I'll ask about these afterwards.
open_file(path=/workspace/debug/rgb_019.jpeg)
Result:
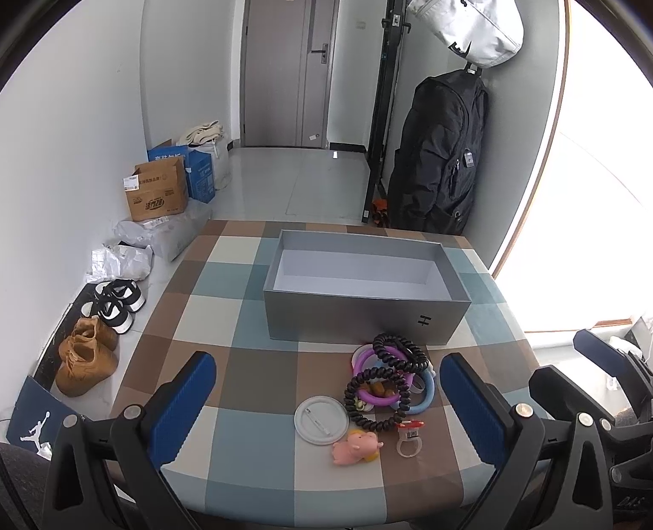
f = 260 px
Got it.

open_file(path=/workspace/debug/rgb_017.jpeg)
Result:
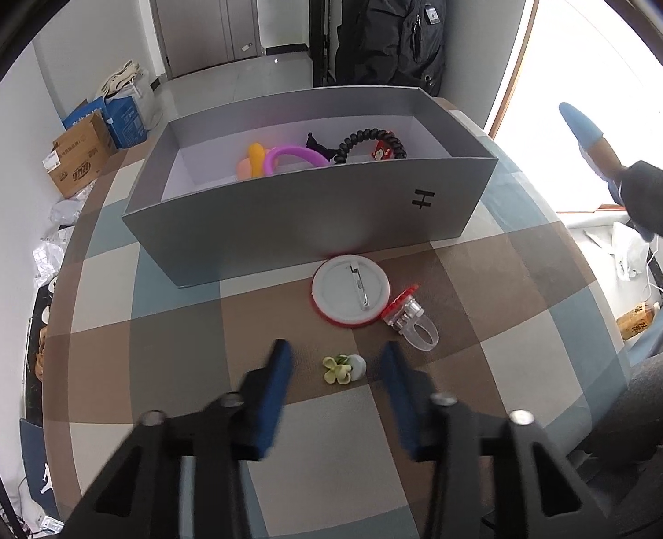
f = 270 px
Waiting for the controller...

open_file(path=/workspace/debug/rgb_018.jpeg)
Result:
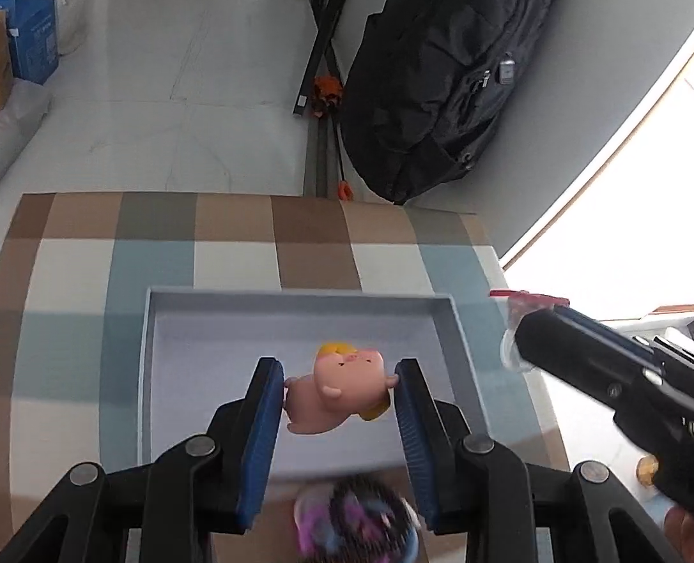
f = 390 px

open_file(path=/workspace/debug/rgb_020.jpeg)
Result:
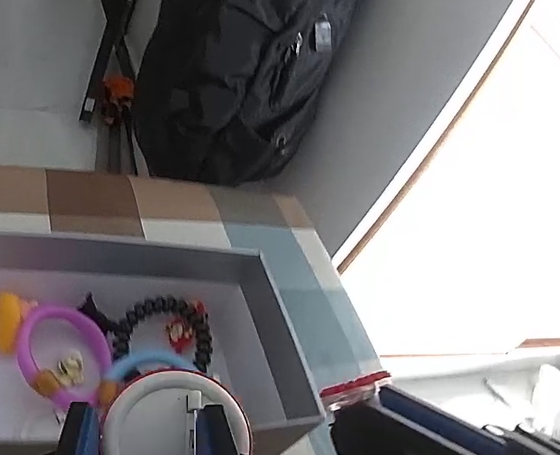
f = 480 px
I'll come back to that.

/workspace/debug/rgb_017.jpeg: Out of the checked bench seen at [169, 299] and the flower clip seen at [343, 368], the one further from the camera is the checked bench.
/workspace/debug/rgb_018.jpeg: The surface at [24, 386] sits 18.0 centimetres from the camera.
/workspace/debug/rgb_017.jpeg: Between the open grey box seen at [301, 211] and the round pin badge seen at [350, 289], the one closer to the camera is the open grey box.
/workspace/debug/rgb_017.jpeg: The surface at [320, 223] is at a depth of 12.6 centimetres.
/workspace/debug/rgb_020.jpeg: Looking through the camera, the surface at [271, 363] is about 22.5 centimetres away.
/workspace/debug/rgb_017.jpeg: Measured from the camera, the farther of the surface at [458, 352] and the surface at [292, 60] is the surface at [292, 60].
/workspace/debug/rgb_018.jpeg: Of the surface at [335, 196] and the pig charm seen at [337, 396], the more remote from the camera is the surface at [335, 196].
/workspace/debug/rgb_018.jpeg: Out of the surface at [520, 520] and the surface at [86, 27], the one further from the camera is the surface at [86, 27].
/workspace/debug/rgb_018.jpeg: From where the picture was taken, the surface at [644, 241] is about 54.4 centimetres away.
